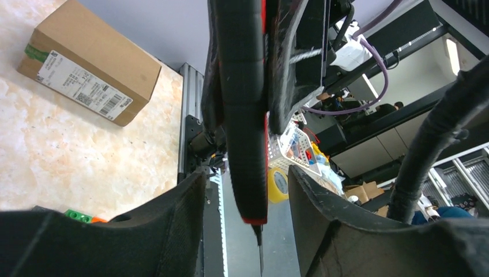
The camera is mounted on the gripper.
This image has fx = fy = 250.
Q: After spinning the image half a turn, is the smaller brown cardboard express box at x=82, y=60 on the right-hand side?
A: yes
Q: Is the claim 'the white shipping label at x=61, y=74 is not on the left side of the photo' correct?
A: no
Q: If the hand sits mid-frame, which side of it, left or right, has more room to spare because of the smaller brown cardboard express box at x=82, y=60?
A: right
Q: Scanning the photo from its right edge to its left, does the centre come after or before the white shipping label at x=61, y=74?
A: before
